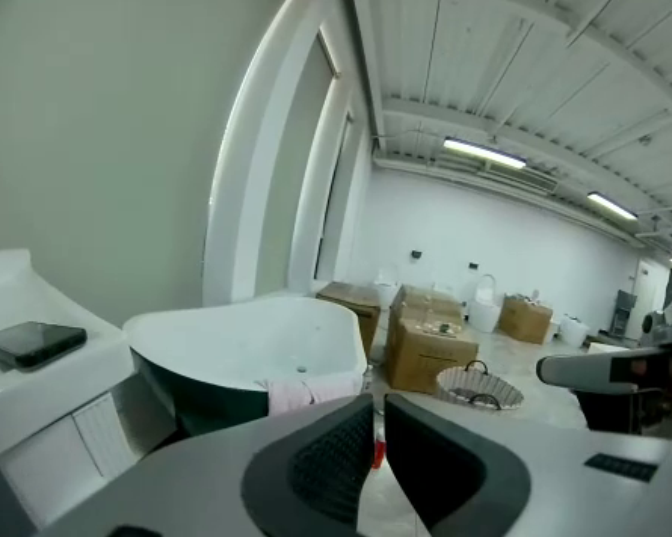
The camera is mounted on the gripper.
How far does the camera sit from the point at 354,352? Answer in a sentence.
The point at 354,352 sits about 72 centimeters away.
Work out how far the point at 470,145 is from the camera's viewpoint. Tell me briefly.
Roughly 238 centimeters.
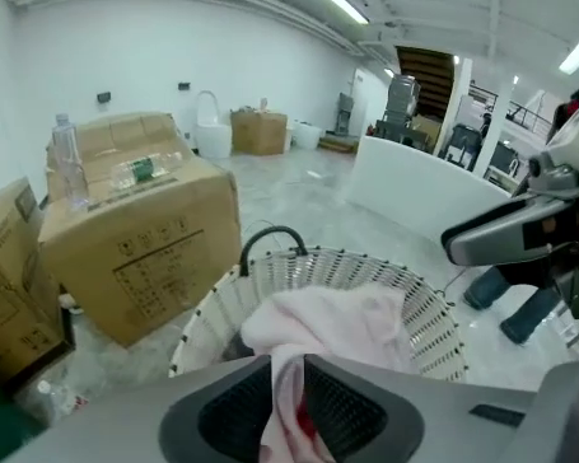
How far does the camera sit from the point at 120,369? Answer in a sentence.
The point at 120,369 sits about 38 centimeters away.
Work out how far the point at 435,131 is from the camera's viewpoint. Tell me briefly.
Roughly 297 centimeters.
